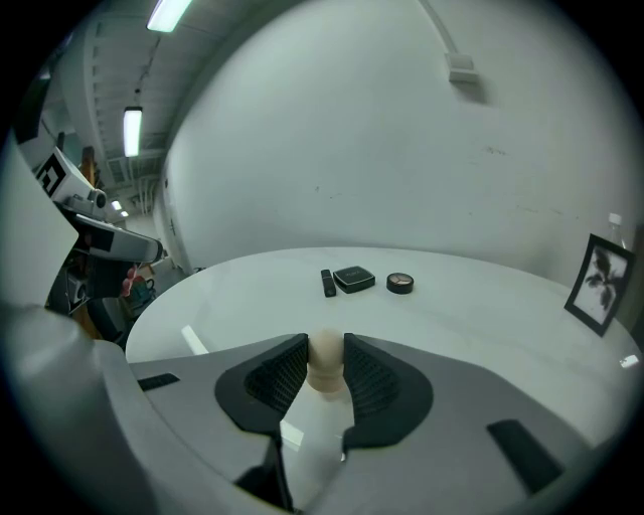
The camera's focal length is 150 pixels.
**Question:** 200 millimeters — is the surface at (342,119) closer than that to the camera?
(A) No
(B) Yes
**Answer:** (A) No

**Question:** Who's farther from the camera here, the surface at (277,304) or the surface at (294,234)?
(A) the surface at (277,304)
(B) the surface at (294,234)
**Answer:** (B) the surface at (294,234)

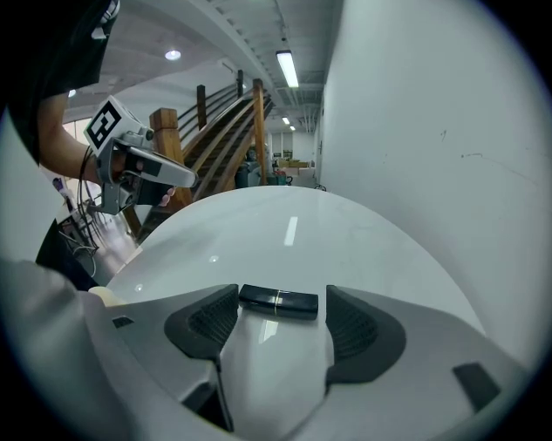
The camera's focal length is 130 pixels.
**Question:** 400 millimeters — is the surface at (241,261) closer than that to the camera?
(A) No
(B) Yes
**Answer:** (B) Yes

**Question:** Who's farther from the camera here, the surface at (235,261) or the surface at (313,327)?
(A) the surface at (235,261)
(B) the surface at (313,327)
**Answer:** (A) the surface at (235,261)

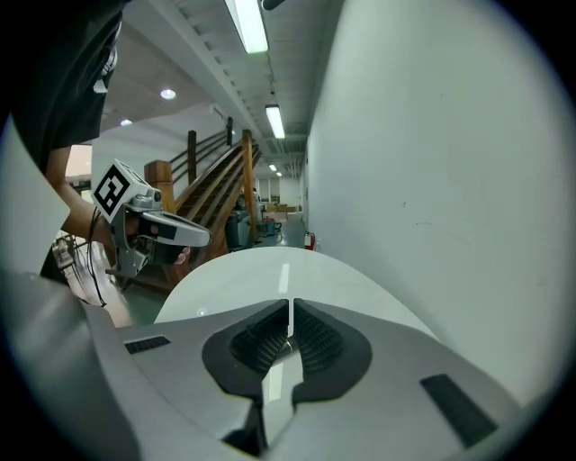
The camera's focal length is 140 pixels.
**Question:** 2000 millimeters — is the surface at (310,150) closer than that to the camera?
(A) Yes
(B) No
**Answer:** (B) No

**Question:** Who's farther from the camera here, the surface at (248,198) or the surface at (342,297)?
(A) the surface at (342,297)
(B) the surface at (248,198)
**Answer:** (B) the surface at (248,198)

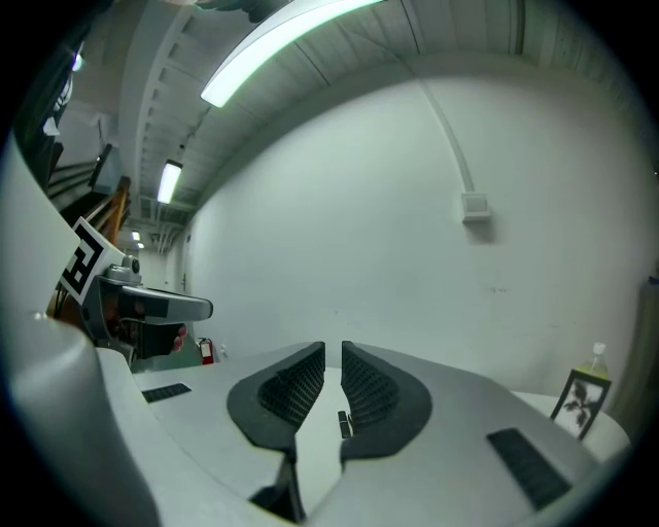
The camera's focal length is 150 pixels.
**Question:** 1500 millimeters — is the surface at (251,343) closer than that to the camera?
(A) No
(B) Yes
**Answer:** (B) Yes

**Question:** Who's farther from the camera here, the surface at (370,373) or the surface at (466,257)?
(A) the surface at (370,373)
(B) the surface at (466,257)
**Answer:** (B) the surface at (466,257)

